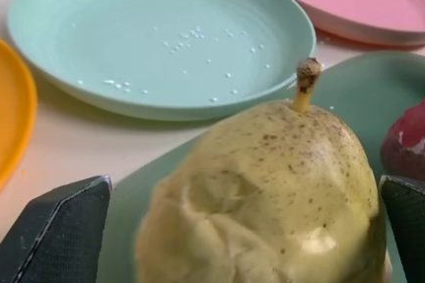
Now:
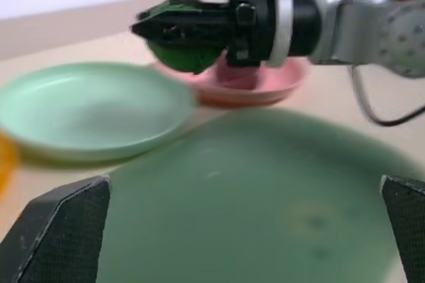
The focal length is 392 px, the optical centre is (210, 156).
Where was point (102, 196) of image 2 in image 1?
on the gripper
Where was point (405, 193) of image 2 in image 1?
on the gripper
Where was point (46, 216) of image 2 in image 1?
on the gripper
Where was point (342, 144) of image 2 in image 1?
out of view
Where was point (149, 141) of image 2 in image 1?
[247, 103]
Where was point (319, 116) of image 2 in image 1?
out of view
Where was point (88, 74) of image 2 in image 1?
out of view
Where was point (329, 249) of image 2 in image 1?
out of view
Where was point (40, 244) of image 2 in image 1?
on the gripper
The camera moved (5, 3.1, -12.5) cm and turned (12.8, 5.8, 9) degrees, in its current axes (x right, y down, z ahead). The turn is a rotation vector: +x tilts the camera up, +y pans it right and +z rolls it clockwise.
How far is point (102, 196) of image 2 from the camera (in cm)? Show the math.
Same point in image 1: it moves with the camera, so can't triangulate
Depth by eye ≈ 9.6 cm
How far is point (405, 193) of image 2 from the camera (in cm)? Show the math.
Same point in image 1: it moves with the camera, so can't triangulate
Depth by eye ≈ 9.1 cm
